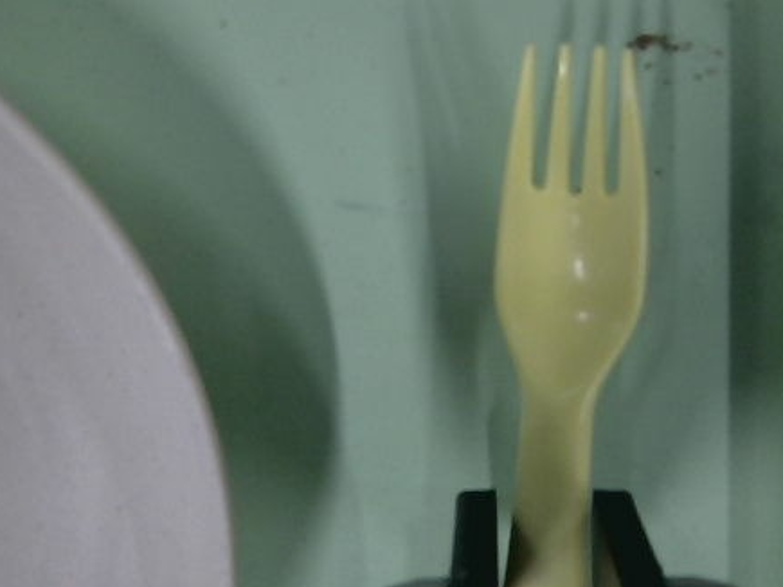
Q1. The plate at pixel <69, 548> on the left side of the tool? (yes/no)
A1. yes

Q2. From the tips of the fingers, how far is it to the fork at pixel <573, 234>? Write numbers in words.
A2. six centimetres

Q3. Could you work out how far sideways the hand needs to shift to line up with the mint-green tray at pixel <265, 26>? Write numbers in words.
A3. left five centimetres

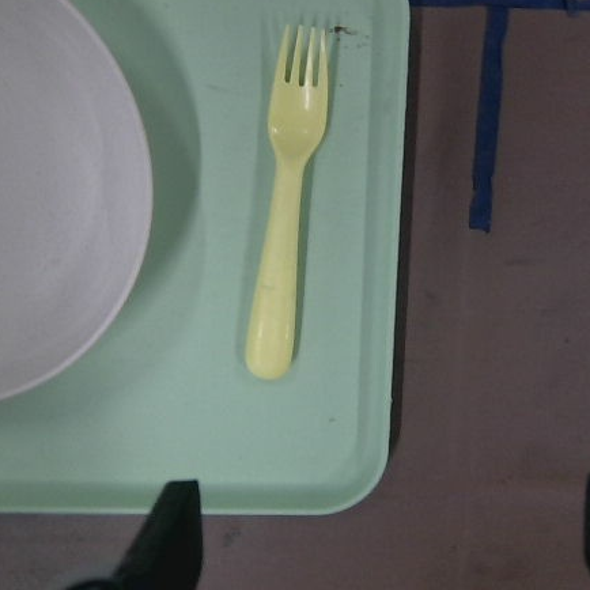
Q4. The plate at pixel <33, 154> on the left side of the tool? (yes/no)
A4. yes

Q5. From the tips of the fingers, how far is it to the mint-green tray at pixel <163, 403>? Write numbers in words.
A5. eighteen centimetres

Q6. Could you work out how far sideways the hand needs to shift to line up with the fork at pixel <299, 97>? Write numbers in words.
A6. left three centimetres

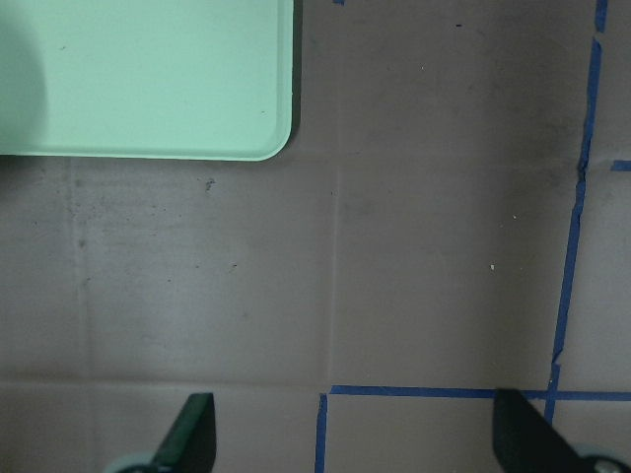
Q7. The rectangular mint-green tray at pixel <180, 79> on the left side of the tool? (yes/no)
A7. yes

